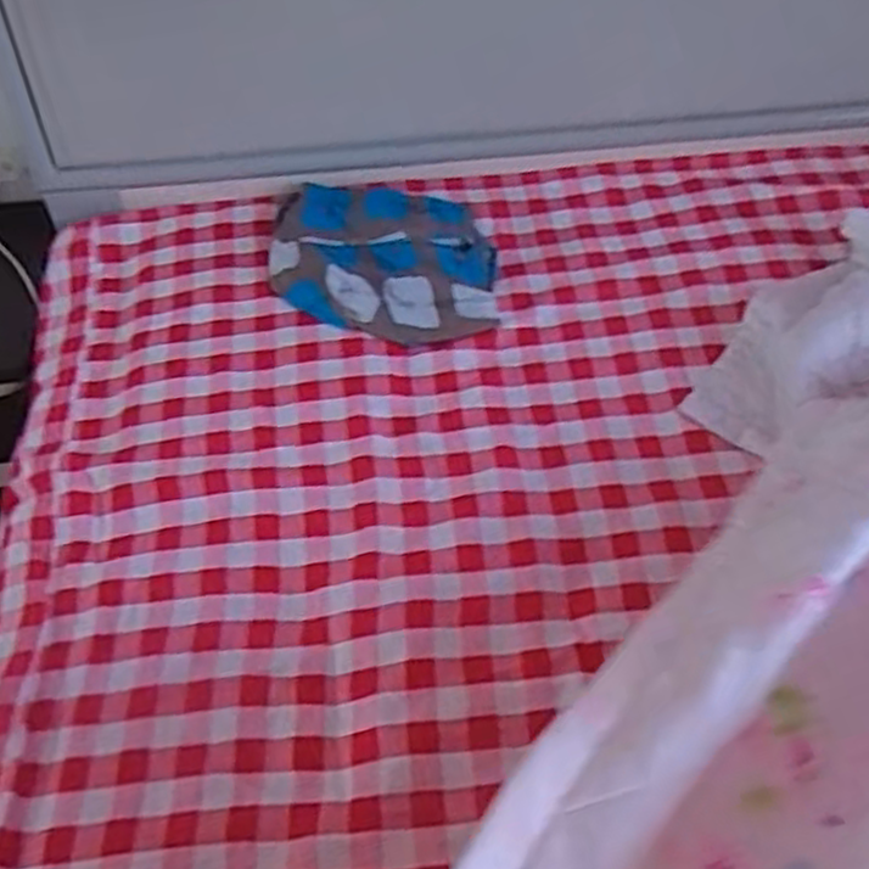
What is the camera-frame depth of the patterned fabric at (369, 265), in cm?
105.8
